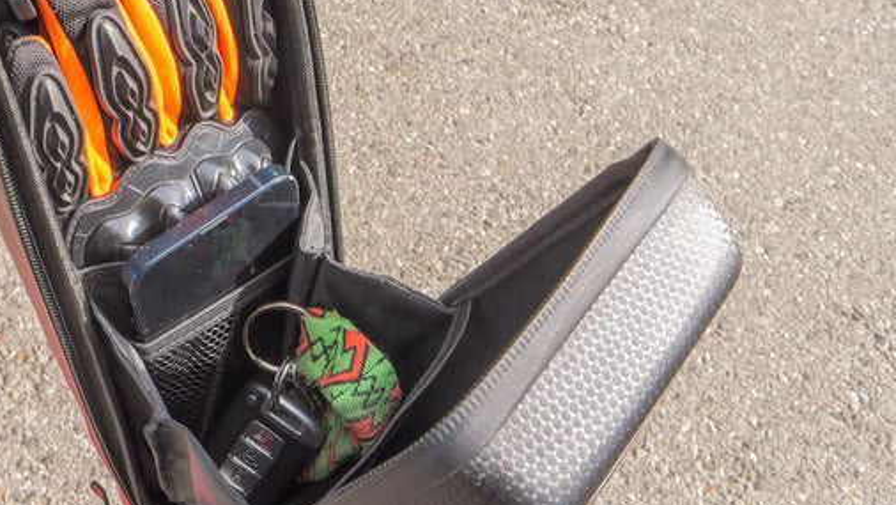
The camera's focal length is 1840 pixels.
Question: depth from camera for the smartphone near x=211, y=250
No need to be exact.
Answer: approximately 76 cm

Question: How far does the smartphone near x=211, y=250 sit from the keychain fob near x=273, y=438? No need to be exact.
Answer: approximately 8 cm

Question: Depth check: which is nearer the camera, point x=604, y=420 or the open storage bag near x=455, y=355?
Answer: point x=604, y=420

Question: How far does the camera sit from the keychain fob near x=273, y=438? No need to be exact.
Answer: approximately 74 cm

